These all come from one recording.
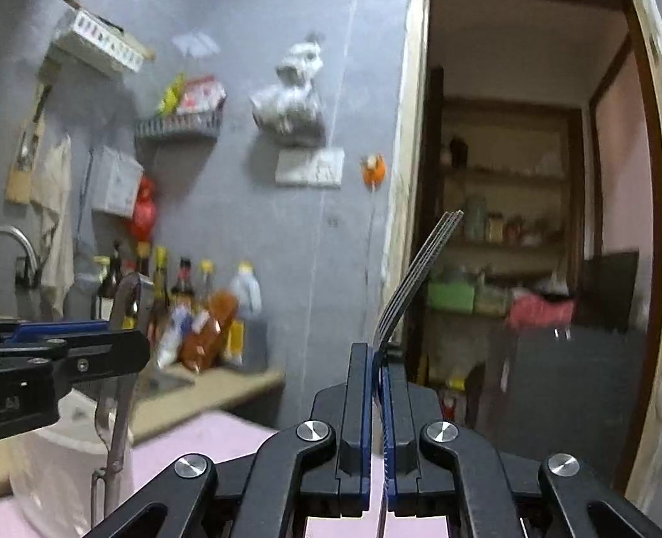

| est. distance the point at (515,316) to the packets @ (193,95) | 162.8 cm |
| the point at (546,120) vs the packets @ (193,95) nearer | the packets @ (193,95) |
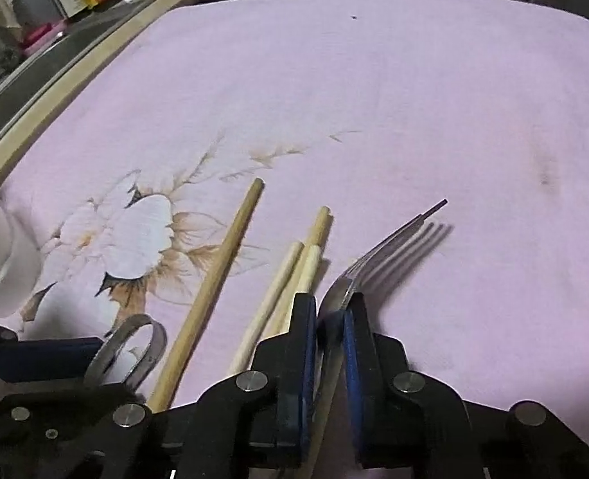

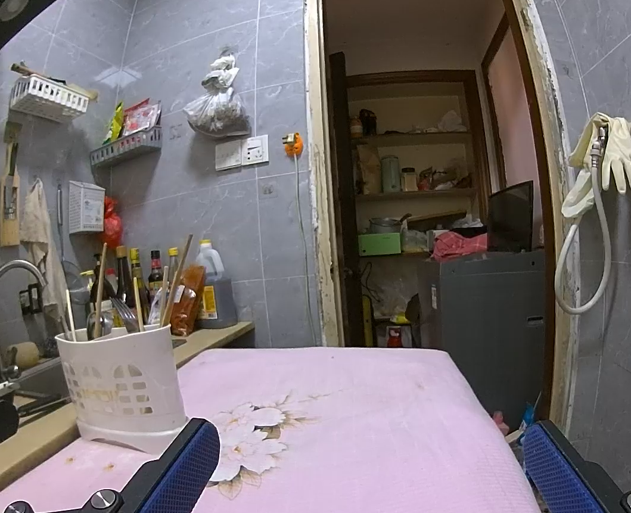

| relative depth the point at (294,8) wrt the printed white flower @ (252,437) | 69.4 cm |
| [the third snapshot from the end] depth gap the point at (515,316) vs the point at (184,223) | 66.2 cm |
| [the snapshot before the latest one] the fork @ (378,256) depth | 14.4 cm |
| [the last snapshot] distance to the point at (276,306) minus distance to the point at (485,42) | -70.4 cm |
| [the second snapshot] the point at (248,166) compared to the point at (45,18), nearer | the point at (248,166) |
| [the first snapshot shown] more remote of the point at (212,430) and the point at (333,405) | the point at (212,430) |
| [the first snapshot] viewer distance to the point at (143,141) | 104.6 cm |
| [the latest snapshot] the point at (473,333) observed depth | 126.9 cm |
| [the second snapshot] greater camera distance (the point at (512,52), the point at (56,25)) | the point at (56,25) |
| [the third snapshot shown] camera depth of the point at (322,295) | 103.4 cm |
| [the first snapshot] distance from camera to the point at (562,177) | 183.9 cm |
